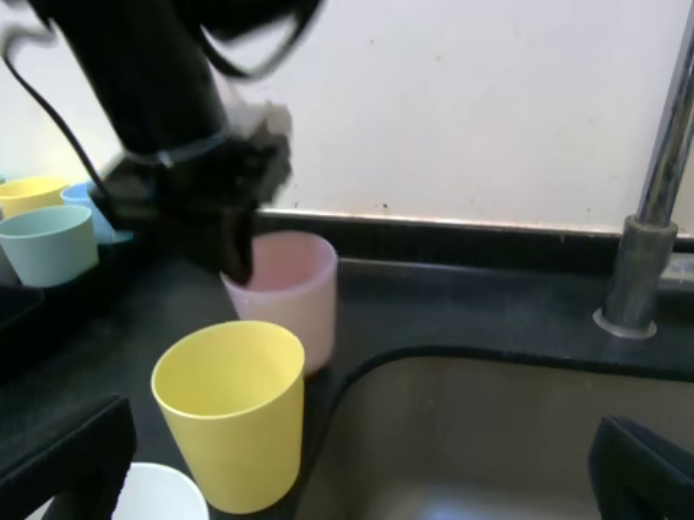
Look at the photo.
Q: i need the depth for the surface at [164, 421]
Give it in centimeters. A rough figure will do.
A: 32
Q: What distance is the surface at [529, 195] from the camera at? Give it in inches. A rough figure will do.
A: 19
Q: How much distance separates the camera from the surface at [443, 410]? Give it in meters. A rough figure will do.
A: 0.31
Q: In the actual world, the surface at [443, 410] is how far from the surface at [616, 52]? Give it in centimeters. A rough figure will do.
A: 34
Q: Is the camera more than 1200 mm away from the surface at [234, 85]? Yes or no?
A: no
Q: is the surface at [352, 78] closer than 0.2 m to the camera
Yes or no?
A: no
